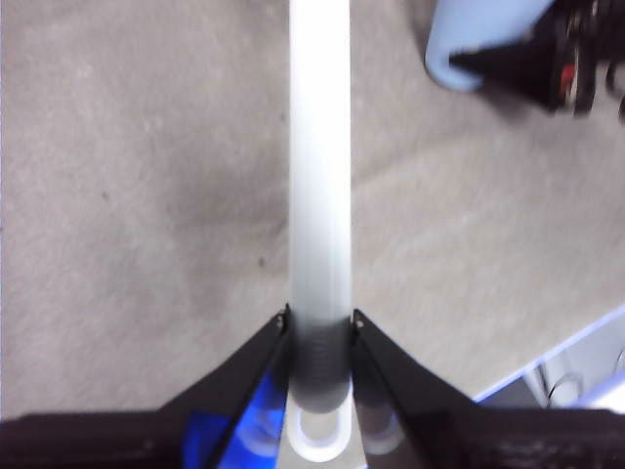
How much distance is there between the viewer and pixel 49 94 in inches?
13.53

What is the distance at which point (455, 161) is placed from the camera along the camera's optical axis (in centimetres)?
35.5

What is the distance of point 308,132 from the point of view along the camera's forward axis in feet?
0.38

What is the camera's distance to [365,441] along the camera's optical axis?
111mm

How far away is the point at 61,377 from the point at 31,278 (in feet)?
0.23

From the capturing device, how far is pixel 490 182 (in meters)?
0.35

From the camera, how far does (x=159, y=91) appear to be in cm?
35.2

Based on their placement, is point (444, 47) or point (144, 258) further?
point (444, 47)

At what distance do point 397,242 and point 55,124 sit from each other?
0.27m

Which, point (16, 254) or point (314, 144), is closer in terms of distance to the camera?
point (314, 144)

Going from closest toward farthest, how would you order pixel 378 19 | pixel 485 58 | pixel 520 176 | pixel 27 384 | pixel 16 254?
pixel 27 384 → pixel 16 254 → pixel 485 58 → pixel 520 176 → pixel 378 19

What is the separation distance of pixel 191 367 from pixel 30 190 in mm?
174

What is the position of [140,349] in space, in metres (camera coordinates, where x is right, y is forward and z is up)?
(-0.118, 0.293, -0.075)

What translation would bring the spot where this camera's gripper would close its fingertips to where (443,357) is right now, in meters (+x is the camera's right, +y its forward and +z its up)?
(0.086, 0.175, -0.057)

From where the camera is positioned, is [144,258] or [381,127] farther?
[381,127]

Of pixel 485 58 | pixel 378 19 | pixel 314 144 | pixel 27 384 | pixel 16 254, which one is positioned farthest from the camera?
pixel 378 19

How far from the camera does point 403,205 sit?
1.114ft

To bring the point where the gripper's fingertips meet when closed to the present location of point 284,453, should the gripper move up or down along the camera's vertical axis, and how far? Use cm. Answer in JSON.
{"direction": "down", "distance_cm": 11.0}

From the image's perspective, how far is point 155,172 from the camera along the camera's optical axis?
33.1 centimetres

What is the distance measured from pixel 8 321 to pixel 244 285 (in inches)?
6.07

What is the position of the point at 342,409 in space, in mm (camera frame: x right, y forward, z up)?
(6, 124, -49)

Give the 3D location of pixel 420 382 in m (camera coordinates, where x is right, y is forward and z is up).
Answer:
(0.020, 0.088, -0.029)

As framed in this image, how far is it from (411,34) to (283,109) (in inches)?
5.39

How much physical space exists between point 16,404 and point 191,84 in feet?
0.84

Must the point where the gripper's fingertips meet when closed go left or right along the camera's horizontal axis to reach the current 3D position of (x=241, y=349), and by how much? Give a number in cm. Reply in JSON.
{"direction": "left", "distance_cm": 1.8}

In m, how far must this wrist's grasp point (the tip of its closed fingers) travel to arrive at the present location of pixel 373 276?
0.19

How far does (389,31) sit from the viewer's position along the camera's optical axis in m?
0.39
